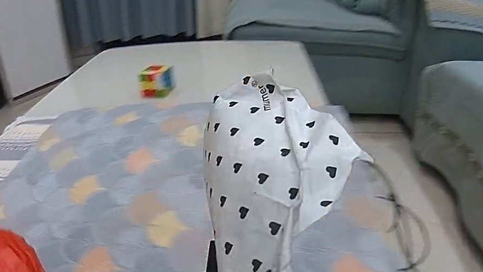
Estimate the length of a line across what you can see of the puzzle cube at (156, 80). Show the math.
Real span: about 7.1 cm
Opposite edges: (139, 83), (172, 79)
Span in pixels = sqrt((172 - 139)^2 + (83 - 79)^2) = 33 px
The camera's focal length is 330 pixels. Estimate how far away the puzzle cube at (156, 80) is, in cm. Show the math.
Depth = focal length * real span / span in pixels = 330 * 7.1 / 33 = 71.0 cm
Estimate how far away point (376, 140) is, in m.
1.25
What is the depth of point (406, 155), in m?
1.16
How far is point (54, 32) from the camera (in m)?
1.71
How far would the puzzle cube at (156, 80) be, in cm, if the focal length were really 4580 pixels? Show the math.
Depth = focal length * real span / span in pixels = 4580 * 7.1 / 33 = 985.4 cm
